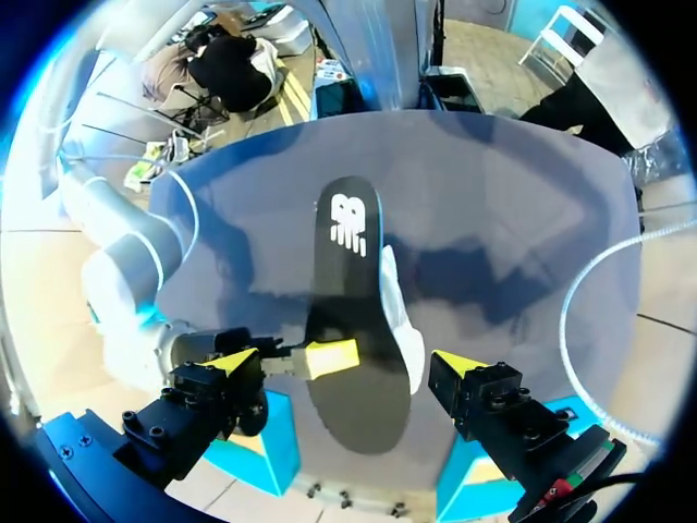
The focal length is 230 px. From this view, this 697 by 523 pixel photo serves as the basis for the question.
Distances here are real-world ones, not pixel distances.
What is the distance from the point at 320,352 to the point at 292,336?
332 millimetres

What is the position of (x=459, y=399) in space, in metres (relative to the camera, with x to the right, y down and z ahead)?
(0.039, 0.046, 0.064)

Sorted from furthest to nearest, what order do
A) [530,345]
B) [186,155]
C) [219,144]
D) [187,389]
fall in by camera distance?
[219,144] > [186,155] > [530,345] > [187,389]

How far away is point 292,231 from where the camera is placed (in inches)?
18.26

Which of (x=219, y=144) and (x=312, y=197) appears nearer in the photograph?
(x=312, y=197)

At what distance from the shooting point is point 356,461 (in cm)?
44.4

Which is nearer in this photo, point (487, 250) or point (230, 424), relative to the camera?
point (230, 424)

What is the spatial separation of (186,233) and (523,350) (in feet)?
2.954

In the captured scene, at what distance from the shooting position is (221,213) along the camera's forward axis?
0.518 meters

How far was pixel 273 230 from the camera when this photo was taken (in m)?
0.476

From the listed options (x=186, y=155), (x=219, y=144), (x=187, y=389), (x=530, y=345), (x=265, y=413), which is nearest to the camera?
(x=187, y=389)

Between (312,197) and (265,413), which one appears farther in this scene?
(312,197)

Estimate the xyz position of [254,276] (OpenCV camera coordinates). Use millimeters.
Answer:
(-209, 21, 493)

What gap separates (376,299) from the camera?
0.178 meters

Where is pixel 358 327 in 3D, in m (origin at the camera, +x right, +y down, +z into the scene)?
(0.010, 0.048, 0.179)

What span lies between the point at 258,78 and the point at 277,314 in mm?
1527

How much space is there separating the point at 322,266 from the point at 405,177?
298mm

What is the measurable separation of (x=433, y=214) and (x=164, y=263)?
43.9cm

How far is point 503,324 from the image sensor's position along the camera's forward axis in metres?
0.358

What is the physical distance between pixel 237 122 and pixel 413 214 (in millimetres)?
1736

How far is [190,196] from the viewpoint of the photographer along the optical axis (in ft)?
1.820

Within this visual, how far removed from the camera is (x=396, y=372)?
0.548 ft

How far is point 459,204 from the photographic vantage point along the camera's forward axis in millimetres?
377
